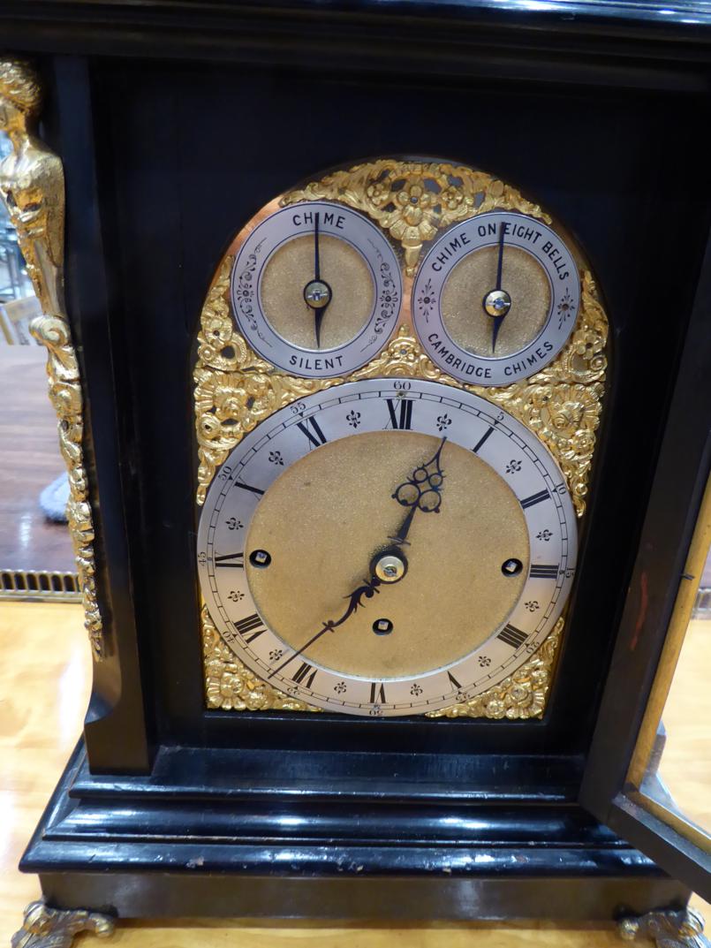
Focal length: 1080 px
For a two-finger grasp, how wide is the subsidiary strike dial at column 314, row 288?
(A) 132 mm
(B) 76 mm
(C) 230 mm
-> B
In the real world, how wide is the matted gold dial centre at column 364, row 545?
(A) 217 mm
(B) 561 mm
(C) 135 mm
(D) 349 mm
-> C
